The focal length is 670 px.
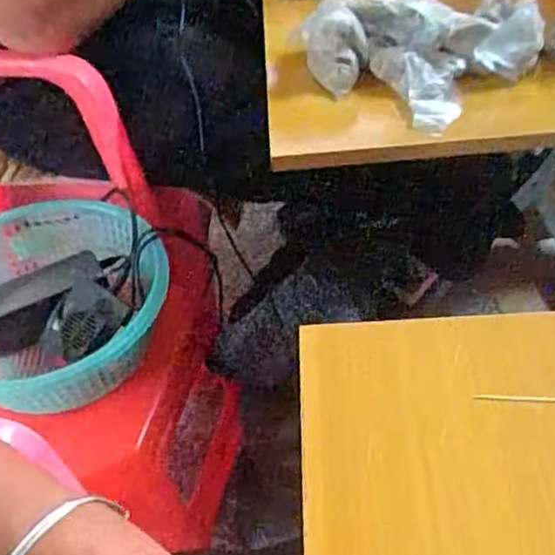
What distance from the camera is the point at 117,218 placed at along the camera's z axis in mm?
706

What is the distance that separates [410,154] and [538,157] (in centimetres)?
28.3

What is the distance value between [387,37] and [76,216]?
0.366 m

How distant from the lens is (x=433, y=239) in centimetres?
82.6

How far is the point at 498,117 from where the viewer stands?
1.875ft

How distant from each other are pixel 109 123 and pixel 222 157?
0.131 metres

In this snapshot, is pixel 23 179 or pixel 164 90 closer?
pixel 164 90

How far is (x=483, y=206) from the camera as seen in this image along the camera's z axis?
783 mm

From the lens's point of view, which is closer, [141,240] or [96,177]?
[141,240]

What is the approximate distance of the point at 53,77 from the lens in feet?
2.206

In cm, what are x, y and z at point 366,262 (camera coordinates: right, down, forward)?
(11.4, -1.9, 84.9)

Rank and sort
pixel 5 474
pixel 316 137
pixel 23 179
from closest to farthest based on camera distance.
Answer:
pixel 5 474 → pixel 316 137 → pixel 23 179

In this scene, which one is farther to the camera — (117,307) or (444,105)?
(117,307)

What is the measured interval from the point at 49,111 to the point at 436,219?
451 millimetres

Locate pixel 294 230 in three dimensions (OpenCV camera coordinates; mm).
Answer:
(22, -58, 826)

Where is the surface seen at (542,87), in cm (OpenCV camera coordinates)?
(22.3, -16.0, 55.8)

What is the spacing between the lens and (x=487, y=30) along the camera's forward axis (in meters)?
0.533

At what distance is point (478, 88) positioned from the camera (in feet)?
1.788

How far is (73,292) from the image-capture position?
675 mm

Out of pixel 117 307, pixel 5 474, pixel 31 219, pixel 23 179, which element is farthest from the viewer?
pixel 23 179

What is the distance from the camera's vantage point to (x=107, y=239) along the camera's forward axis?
0.720m

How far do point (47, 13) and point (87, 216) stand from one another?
197 mm

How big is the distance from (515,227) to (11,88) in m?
0.587
